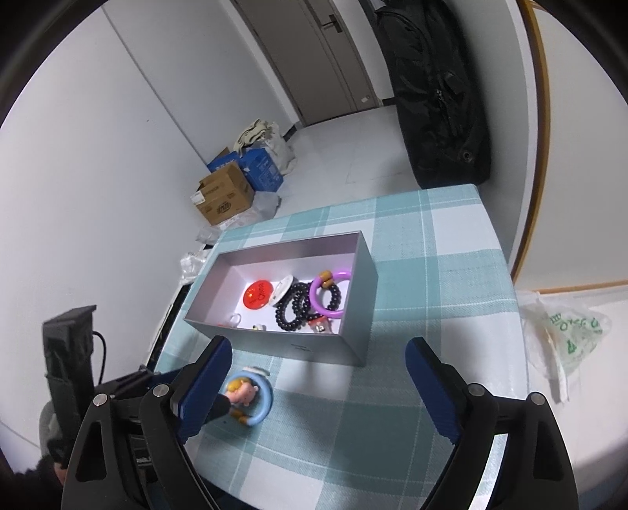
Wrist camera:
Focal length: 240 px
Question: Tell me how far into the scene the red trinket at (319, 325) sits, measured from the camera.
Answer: Roughly 21.3cm.

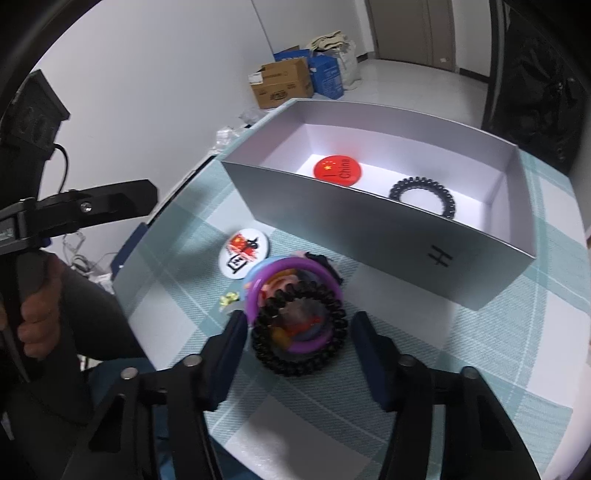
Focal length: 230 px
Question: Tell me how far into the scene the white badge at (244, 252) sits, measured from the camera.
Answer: Roughly 16.3cm.

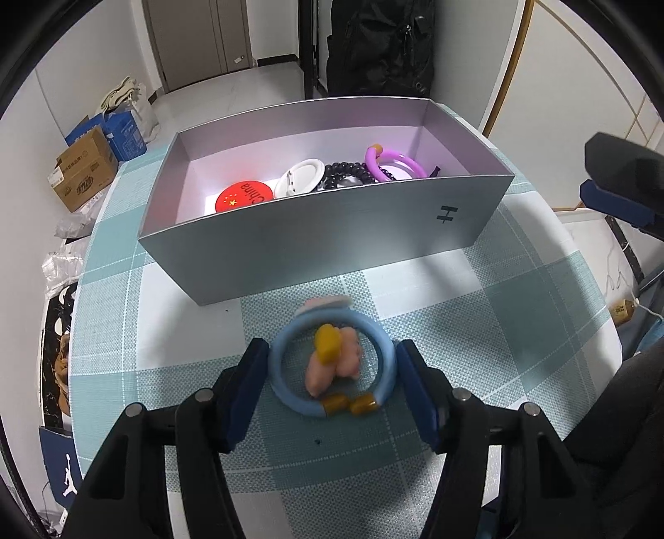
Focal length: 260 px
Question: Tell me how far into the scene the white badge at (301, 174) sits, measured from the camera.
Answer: Roughly 16.7cm.

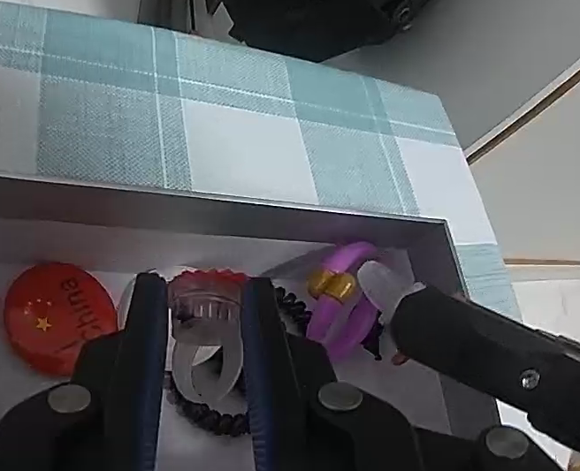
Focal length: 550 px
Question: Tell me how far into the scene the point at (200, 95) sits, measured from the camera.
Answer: Roughly 26.8cm.

